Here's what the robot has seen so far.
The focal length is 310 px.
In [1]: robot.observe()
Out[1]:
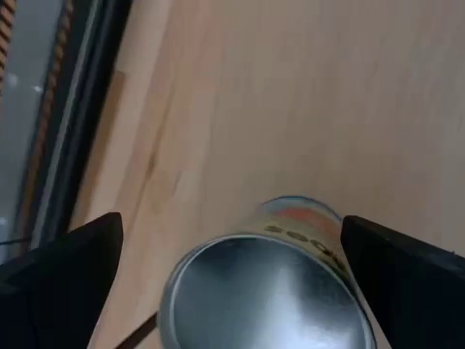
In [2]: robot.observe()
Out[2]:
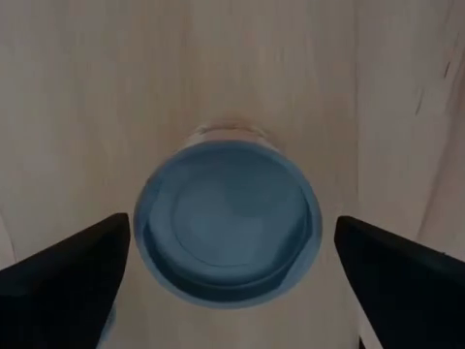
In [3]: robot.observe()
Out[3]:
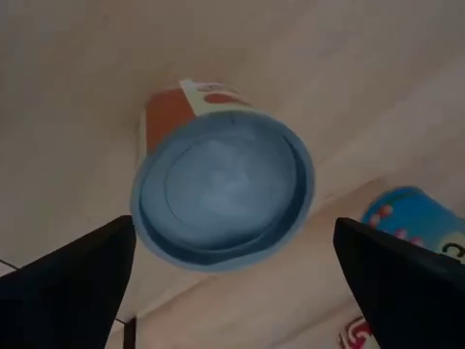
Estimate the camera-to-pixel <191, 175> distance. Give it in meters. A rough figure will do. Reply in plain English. I'd estimate 0.11 metres.
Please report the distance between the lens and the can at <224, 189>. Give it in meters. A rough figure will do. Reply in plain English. The depth is 0.11 metres.
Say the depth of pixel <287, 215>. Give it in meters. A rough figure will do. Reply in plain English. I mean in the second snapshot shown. 0.11 metres, roughly.
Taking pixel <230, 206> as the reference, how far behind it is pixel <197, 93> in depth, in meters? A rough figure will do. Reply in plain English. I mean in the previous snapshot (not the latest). 0.04 metres more distance.
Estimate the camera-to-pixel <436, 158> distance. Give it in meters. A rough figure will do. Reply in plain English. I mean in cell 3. About 0.26 metres.
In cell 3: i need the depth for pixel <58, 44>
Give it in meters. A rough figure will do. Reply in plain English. 0.12 metres.
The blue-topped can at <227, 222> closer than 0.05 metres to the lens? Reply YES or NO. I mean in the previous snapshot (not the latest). NO
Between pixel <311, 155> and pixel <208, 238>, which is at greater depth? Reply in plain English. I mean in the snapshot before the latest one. Pixel <311, 155> is the farther one.
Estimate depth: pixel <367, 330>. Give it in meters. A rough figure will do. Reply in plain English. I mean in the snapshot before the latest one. Close to 0.19 metres.
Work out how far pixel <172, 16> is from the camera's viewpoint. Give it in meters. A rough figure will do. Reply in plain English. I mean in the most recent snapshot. Around 0.13 metres.
